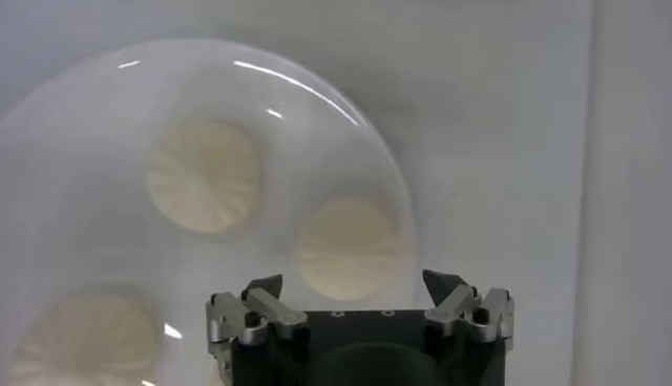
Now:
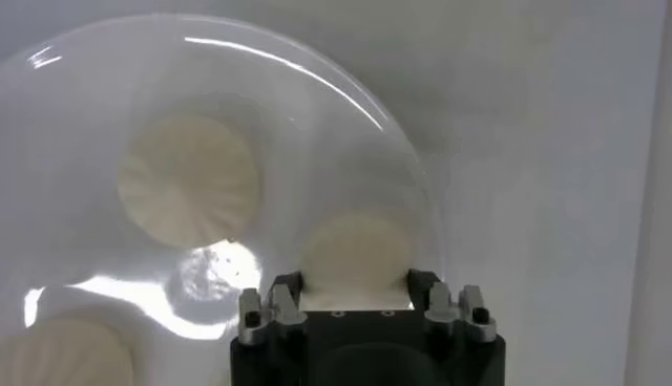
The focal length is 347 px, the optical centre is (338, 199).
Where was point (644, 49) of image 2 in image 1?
[572, 71]
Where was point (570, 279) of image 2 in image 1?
[522, 260]
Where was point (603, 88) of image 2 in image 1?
[542, 101]
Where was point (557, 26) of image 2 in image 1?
[502, 51]
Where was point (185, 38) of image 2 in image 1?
[199, 58]
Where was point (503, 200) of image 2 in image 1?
[463, 193]
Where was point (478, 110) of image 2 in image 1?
[440, 119]
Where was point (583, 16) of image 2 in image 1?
[522, 43]
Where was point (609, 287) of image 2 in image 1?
[555, 267]
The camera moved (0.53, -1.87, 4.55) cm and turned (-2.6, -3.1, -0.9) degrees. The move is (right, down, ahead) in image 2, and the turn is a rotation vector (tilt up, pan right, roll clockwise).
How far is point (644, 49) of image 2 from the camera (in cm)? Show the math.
In image 1: (572, 71)
Lens distortion: small
With the camera's turn undone = (572, 71) rotated by (2.6, 3.1, 0.9) degrees = (607, 51)
Disparity in x = 607 - 644 = -37 px
Pixels from centre = 607 - 338 = 269 px
Depth = (focal length * move right - pixels from centre * move ahead) / disparity = (347 * 0.53 - 269 * 4.55) / (-37) = (183.91 - 1223.95) / (-37) = -1040.04 / (-37) = 28.1 cm
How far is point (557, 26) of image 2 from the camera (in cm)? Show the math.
In image 1: (502, 51)
Lens distortion: small
With the camera's turn undone = (502, 51) rotated by (2.6, 3.1, 0.9) degrees = (532, 30)
Disparity in x = 532 - 557 = -25 px
Pixels from centre = 532 - 338 = 194 px
Depth = (focal length * move right - pixels from centre * move ahead) / disparity = (347 * 0.53 - 194 * 4.55) / (-25) = (183.91 - 882.7) / (-25) = -698.79 / (-25) = 28.0 cm
